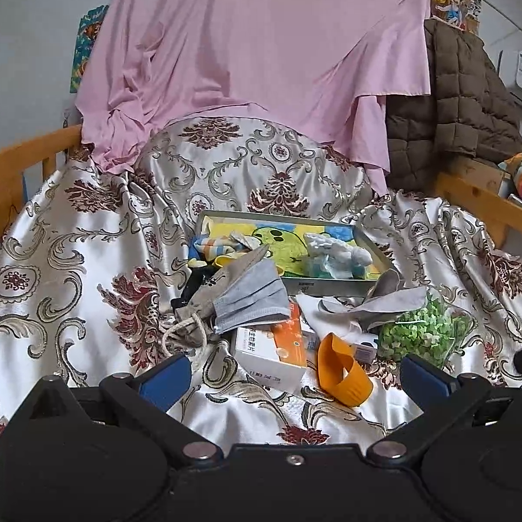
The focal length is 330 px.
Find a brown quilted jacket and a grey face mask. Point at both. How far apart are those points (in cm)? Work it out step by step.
Brown quilted jacket: at (468, 116), depth ≈ 75.2 cm
Grey face mask: at (256, 300), depth ≈ 34.9 cm
Offset across the image ≈ 73.1 cm
Depth offset = 75.2 - 34.9 = 40.3 cm
Total distance = sqrt(offset across the image^2 + depth offset^2) = sqrt(73.1^2 + 40.3^2) = 83.5 cm
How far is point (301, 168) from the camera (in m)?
0.79
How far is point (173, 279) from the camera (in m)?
0.44
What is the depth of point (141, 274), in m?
0.35
